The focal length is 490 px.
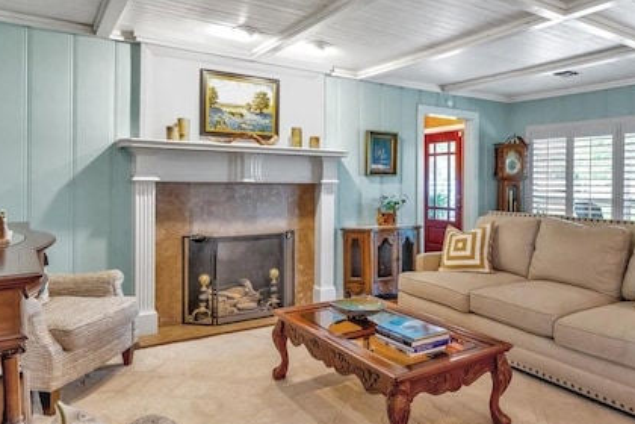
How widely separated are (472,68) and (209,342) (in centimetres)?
348

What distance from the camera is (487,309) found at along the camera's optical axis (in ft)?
10.5

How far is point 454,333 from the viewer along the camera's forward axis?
258cm

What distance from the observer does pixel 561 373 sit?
272cm

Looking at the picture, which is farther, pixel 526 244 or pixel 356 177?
pixel 356 177

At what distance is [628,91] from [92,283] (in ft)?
17.5

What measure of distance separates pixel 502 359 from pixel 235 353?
1.97 meters

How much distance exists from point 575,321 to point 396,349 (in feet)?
3.53

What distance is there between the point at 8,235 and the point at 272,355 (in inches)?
75.8

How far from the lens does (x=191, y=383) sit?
3.12 m

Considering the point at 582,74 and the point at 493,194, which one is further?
the point at 493,194

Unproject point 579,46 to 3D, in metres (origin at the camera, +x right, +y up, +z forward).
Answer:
(2.19, 1.38, 3.81)

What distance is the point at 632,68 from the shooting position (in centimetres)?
446

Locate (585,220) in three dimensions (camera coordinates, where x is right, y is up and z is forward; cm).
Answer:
(210, -7, 362)

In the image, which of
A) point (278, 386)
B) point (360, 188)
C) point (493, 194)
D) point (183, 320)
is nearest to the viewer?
point (278, 386)

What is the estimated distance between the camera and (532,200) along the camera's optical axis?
6001mm

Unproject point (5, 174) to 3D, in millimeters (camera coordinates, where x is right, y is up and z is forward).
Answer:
(-2159, 269, 3746)

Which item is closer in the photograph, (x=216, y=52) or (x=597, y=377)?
(x=597, y=377)

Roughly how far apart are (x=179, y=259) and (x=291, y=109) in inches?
67.1

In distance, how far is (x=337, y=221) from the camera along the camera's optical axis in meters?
5.08

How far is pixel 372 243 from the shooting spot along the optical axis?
497 centimetres

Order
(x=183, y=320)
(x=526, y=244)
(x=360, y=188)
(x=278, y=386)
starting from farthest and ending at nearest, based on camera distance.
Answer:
1. (x=360, y=188)
2. (x=183, y=320)
3. (x=526, y=244)
4. (x=278, y=386)

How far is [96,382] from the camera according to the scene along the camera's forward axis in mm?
3178
